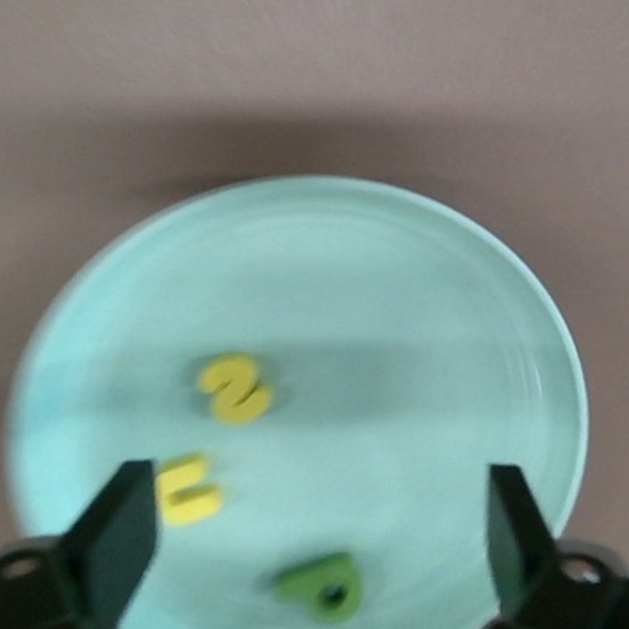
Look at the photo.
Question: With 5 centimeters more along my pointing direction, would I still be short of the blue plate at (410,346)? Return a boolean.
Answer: True

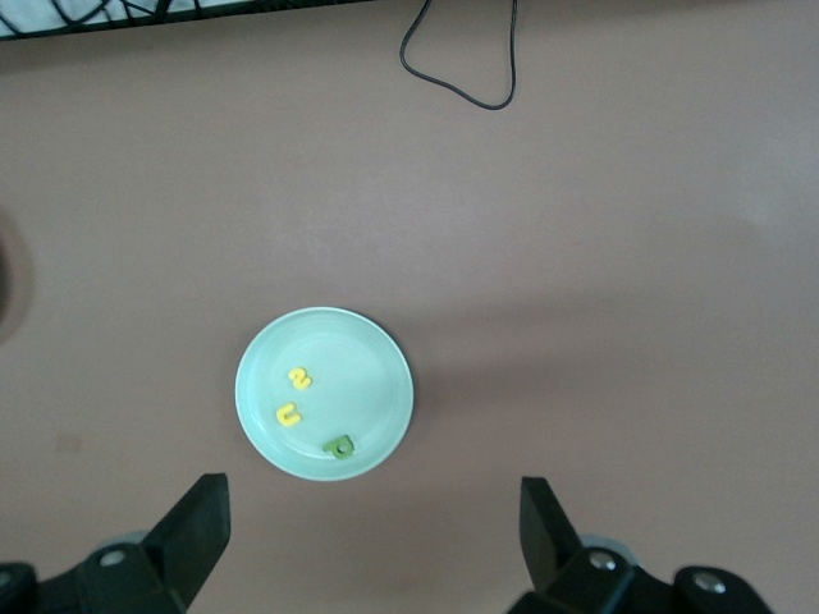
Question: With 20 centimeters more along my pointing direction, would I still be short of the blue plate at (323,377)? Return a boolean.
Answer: True

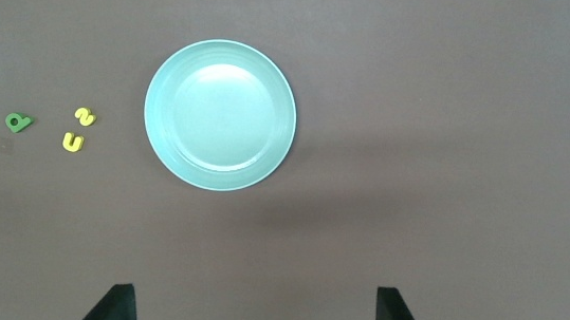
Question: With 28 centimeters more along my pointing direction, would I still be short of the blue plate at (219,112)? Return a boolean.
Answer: True

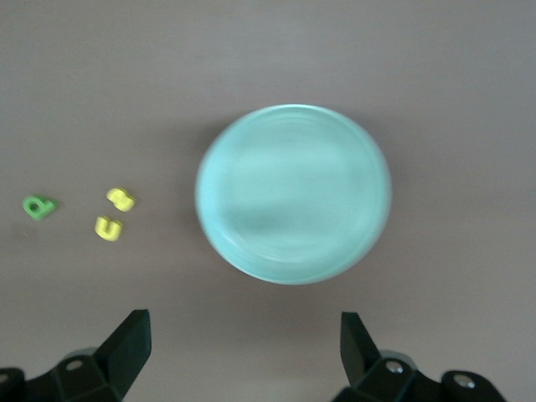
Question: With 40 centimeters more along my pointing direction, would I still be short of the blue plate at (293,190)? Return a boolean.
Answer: False

